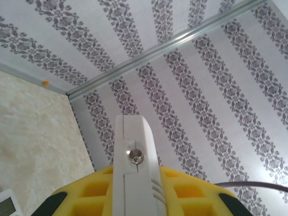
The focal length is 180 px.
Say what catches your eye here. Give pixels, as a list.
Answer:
- small display (5, 204)

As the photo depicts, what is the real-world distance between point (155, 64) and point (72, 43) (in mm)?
357

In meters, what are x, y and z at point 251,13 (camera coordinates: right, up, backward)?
(0.460, 0.401, -0.730)

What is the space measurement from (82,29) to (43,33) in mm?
104

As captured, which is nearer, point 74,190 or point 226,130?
point 74,190

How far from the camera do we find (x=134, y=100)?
76.3 cm

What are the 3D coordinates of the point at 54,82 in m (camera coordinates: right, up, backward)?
(-0.337, 0.103, -0.686)

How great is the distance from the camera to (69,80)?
2.347 ft

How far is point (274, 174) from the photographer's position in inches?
24.77

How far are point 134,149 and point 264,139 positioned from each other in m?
0.75

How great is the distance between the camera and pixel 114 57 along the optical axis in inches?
27.92

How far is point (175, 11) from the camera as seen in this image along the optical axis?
60.4 cm

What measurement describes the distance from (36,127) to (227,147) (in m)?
0.65

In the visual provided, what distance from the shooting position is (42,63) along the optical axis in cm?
55.8

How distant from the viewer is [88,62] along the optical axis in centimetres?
66.2

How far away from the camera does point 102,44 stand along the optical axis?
0.60m

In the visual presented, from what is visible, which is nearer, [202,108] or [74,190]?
[74,190]

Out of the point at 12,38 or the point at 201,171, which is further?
the point at 201,171
